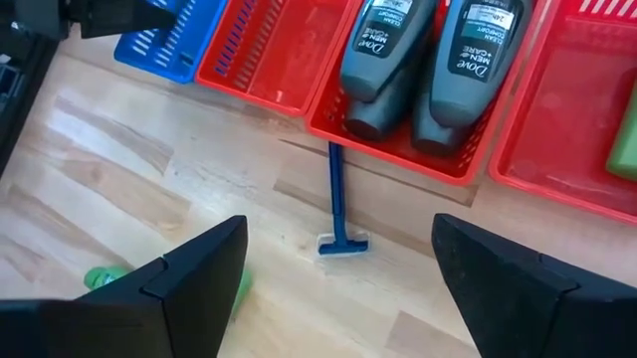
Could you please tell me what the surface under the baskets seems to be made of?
It seems to be made of light-coloured wood.
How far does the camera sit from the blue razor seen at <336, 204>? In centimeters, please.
25.8 centimeters.
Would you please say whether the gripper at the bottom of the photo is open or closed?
The gripper is open.
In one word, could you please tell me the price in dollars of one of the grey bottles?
Unknown
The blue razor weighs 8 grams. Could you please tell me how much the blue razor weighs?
8 grams
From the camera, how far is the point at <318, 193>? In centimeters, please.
27.6 centimeters.
